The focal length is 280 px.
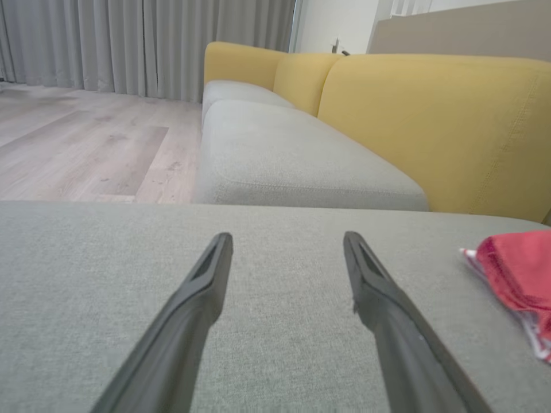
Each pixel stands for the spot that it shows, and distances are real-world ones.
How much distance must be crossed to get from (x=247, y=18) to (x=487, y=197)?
130.42 inches

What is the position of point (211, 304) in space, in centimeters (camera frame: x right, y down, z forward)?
(-1.8, 2.8, 7.9)

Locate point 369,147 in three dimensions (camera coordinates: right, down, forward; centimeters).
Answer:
(35.8, -22.3, 105.6)

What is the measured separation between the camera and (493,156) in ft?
2.00

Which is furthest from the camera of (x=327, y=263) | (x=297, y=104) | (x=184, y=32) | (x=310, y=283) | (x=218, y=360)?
(x=184, y=32)

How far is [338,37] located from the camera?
6.849 ft

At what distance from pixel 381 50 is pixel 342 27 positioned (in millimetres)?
626

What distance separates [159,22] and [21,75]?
1.51 metres

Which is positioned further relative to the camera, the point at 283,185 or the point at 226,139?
the point at 226,139

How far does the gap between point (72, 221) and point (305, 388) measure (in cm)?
28.6

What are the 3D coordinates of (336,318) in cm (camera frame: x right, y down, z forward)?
(4.7, 8.6, 21.1)

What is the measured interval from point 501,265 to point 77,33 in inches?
151.69

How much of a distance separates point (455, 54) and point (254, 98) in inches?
40.20

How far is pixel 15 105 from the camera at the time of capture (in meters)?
2.10

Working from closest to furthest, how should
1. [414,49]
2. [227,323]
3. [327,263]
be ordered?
[227,323] < [327,263] < [414,49]

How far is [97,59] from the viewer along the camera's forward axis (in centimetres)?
298.3

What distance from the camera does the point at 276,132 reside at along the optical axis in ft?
2.83

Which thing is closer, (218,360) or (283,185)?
(218,360)

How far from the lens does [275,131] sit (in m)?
0.87

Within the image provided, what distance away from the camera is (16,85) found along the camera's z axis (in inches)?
109.50

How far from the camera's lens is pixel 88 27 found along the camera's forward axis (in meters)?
2.85

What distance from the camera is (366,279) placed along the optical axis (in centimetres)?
8.0

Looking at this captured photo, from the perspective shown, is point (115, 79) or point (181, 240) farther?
point (115, 79)
